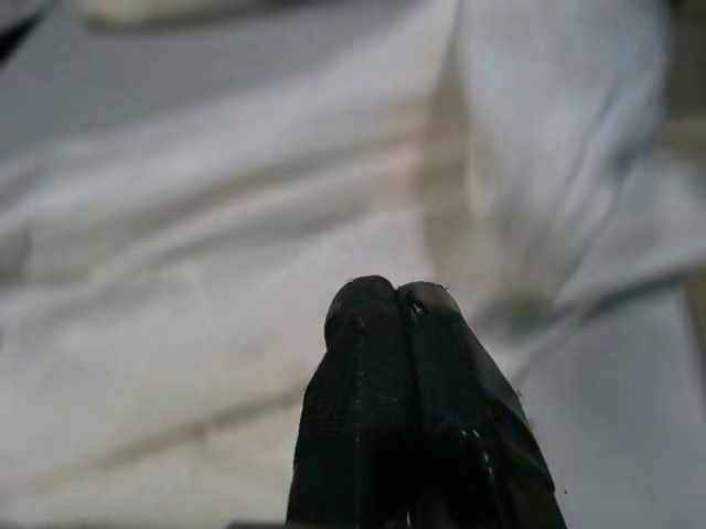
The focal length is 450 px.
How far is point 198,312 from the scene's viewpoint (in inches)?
7.11

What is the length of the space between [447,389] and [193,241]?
0.571ft

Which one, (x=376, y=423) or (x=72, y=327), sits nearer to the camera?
(x=376, y=423)

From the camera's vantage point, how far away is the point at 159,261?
208 millimetres

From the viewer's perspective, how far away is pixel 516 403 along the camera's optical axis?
0.066 meters

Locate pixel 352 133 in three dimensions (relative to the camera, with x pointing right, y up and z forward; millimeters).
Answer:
(-1, 63, 215)

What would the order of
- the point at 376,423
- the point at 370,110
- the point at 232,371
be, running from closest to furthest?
1. the point at 376,423
2. the point at 232,371
3. the point at 370,110

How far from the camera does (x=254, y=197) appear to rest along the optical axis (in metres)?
0.217

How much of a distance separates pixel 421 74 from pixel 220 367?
0.535 feet

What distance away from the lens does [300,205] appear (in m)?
0.203

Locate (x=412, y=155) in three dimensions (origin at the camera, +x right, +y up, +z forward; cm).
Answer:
(2.5, 4.8, 19.4)

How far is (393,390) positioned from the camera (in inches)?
2.49

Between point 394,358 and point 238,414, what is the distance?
0.100m

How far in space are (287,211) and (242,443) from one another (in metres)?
0.101

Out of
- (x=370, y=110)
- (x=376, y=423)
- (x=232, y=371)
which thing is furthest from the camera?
(x=370, y=110)

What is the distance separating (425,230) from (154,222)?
0.138 m

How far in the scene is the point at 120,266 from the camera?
0.703ft

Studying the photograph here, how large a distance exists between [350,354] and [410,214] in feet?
0.393

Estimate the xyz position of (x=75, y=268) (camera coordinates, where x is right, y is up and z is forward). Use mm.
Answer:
(-137, -1, 223)

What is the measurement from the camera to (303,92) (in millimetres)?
253

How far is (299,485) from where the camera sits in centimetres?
5.8

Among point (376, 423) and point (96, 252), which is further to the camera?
point (96, 252)
